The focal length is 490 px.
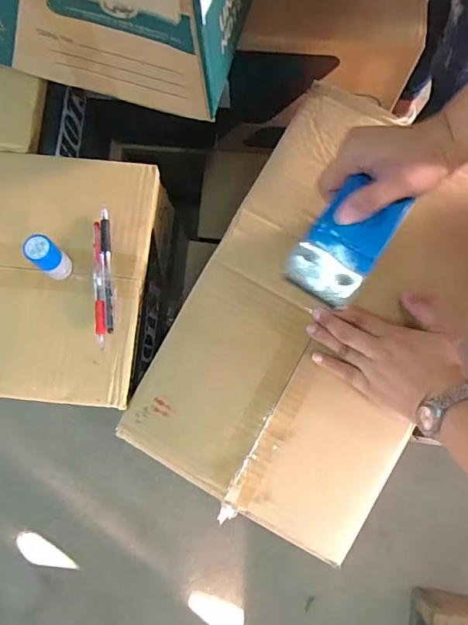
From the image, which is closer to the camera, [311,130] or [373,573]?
[311,130]

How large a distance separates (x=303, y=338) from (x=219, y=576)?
87.4 cm

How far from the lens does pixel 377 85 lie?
2.070 feet

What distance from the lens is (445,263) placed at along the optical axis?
0.544 meters

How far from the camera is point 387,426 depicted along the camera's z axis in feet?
1.612

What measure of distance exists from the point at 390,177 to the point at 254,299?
193 mm

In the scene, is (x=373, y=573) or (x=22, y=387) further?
(x=373, y=573)

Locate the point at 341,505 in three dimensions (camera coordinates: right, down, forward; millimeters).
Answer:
(106, 190, 484)

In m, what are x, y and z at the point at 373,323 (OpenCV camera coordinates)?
(0.139, 0.011, 0.489)

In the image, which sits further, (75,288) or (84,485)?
(84,485)

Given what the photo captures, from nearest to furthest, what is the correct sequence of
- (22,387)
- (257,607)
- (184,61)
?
(184,61) → (22,387) → (257,607)

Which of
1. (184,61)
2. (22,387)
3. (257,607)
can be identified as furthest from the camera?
(257,607)

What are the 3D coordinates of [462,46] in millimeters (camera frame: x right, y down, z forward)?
(335, -390, 721)

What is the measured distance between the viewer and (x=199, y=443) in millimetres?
488

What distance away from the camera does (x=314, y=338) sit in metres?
0.506

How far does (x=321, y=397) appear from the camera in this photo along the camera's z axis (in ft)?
1.630

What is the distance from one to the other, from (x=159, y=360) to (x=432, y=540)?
0.960 meters

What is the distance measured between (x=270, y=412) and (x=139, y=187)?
0.279 metres

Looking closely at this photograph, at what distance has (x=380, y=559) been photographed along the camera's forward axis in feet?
3.770

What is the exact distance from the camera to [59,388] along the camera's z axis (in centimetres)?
50.8

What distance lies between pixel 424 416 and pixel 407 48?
41.4cm

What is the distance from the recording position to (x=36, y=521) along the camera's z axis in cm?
117.1

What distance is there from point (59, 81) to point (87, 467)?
916 millimetres
